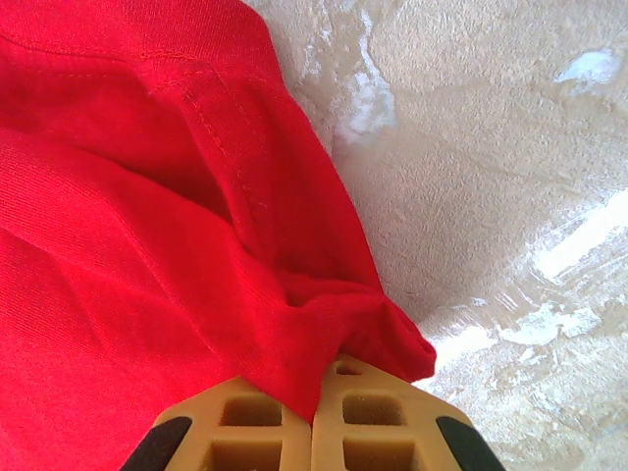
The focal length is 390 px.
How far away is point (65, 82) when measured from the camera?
101mm

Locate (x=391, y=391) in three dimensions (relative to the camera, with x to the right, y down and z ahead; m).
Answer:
(0.015, 0.030, 0.072)

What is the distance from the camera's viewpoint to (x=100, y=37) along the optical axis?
9.3 centimetres

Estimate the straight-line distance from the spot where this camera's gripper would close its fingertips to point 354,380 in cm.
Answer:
1.9

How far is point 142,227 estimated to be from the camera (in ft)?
0.30

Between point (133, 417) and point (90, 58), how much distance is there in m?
0.11

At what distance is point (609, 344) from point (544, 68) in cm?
6.7

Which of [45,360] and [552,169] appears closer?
[552,169]

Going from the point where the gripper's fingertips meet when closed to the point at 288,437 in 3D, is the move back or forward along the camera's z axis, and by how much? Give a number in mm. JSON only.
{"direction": "back", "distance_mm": 35}

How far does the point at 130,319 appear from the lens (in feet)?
0.36

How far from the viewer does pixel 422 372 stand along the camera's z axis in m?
0.10

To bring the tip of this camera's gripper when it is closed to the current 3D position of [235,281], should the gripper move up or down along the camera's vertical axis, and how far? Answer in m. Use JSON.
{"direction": "up", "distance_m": 0.023}

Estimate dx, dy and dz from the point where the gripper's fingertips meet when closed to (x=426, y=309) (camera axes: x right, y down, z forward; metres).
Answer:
(0.030, -0.013, 0.010)

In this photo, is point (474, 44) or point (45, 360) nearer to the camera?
point (474, 44)

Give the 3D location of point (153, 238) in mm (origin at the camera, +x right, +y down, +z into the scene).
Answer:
(-37, 1, 91)

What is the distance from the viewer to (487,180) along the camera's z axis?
0.09 metres

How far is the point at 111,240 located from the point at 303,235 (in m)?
0.05

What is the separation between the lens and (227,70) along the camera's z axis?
3.41 inches

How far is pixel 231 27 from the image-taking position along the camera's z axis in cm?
8.8

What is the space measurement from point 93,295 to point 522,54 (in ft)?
0.41

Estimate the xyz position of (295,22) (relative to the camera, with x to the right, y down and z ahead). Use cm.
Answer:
(-0.4, -5.1, 9.2)

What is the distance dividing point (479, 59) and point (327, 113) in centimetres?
3.6

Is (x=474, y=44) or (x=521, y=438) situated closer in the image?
(x=474, y=44)

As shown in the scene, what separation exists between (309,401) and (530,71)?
0.08m

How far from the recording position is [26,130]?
0.348ft
